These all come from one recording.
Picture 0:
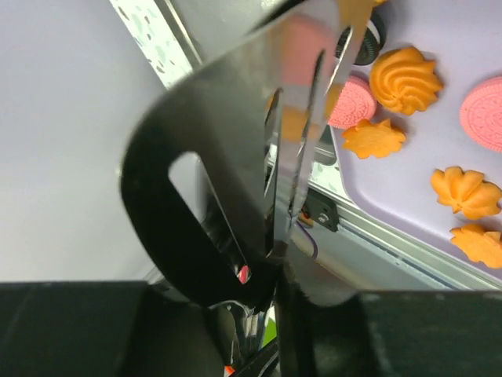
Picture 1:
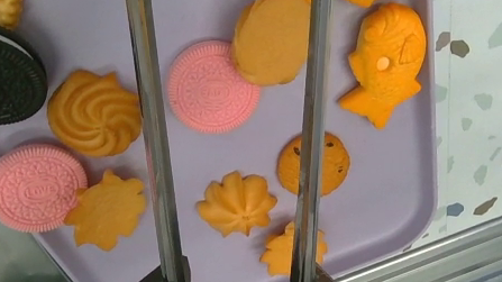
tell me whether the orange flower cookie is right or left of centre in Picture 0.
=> Right.
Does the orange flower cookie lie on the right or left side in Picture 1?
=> Left.
